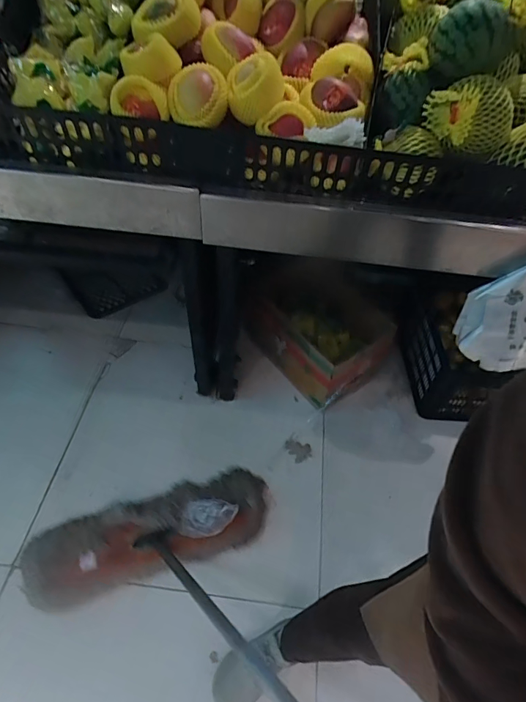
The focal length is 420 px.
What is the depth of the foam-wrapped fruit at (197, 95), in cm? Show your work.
Edges: (198, 63), (198, 128)
Real size ≈ 11.5 cm
Apparent size = 128 − 63 = 65 px
Depth = focal length × real size / apparent size = 420 × 11.5 / 65 = 74.3 cm
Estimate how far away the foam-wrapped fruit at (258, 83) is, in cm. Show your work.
Edges: (253, 54), (253, 125)
Real size ≈ 13.2 cm
Apparent size = 125 − 54 = 71 px
Depth = focal length × real size / apparent size = 420 × 13.2 / 71 = 78.1 cm
